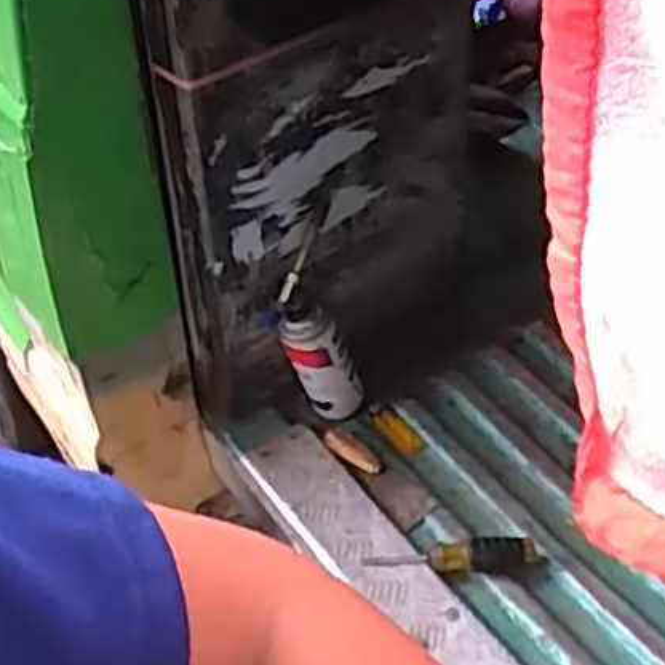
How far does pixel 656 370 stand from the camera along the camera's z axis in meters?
0.404

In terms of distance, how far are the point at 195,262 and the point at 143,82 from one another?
0.203m

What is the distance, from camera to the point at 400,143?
112.8 centimetres

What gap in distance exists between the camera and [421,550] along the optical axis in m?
1.102

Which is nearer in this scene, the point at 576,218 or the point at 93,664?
the point at 93,664

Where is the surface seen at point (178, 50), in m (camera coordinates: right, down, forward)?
(-0.132, -0.241, 0.872)

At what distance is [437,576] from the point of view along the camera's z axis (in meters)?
1.080

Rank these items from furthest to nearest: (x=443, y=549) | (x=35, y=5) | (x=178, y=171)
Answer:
(x=443, y=549), (x=178, y=171), (x=35, y=5)

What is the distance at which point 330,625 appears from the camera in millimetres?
337

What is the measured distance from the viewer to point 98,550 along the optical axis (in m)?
0.292

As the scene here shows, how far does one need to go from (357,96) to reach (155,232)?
24.5 centimetres

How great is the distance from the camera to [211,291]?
107.3cm

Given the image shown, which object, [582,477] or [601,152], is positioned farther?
[582,477]

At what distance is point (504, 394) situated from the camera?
1.233 meters

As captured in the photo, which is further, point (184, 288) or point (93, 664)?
point (184, 288)

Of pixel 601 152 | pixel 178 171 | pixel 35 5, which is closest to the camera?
pixel 601 152

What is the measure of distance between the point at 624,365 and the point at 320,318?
2.321 feet

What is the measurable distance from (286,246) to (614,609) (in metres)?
0.492

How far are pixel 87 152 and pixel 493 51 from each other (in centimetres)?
65.8

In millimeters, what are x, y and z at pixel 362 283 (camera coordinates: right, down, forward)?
(36, -59, 1248)

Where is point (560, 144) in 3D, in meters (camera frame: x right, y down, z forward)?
(0.096, -0.079, 0.432)

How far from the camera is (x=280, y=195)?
1046mm

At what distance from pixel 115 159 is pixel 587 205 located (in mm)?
639
